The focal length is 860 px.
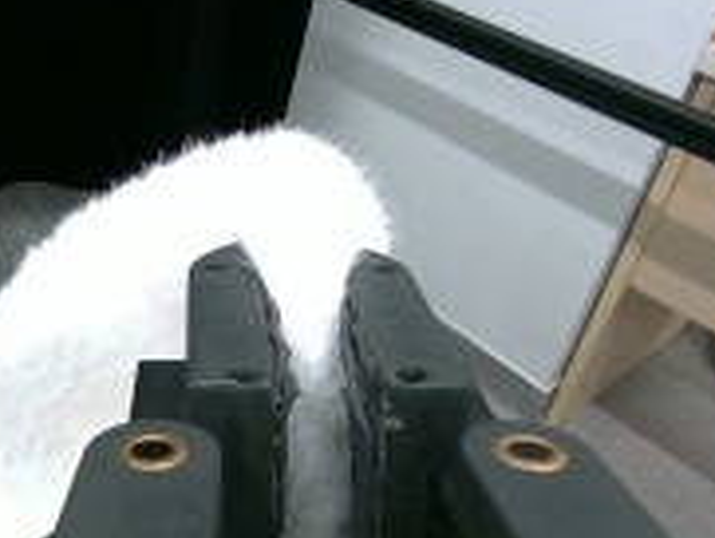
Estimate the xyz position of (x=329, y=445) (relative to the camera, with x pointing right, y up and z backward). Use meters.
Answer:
(-0.003, -0.019, -0.095)

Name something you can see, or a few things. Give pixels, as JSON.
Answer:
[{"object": "fabric", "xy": [116, 322]}]

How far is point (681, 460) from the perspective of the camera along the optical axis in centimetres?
160.8

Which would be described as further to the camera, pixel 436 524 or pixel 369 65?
pixel 369 65

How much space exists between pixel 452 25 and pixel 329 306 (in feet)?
3.54

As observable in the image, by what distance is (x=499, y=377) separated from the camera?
5.364 ft

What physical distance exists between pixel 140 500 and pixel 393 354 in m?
0.03

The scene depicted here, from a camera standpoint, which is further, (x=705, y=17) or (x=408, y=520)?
(x=705, y=17)

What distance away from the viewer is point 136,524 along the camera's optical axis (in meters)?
0.06

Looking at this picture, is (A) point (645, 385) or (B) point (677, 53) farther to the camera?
(A) point (645, 385)

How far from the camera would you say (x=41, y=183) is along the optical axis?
5.882 ft

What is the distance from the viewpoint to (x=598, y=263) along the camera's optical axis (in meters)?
1.44

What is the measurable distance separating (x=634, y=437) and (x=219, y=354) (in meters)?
1.65

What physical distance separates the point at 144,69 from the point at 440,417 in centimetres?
174.6

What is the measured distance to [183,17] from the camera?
1.39 m

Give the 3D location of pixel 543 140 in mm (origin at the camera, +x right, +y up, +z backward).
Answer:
(288, 206, -1435)

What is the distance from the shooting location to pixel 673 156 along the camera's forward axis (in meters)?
1.33

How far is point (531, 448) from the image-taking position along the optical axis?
0.07 meters
